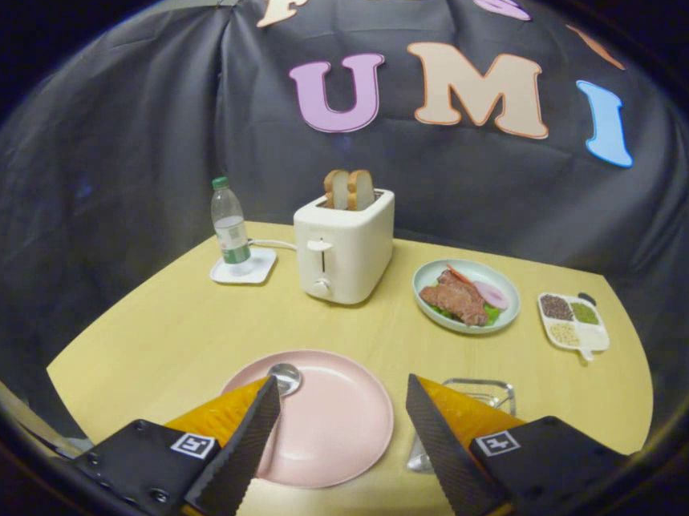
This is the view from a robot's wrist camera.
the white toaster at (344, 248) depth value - 372 mm
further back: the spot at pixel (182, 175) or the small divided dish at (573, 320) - The spot at pixel (182, 175)
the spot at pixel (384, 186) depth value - 682 mm
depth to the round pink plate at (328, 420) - 240 mm
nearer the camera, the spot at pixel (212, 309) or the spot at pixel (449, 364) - The spot at pixel (449, 364)
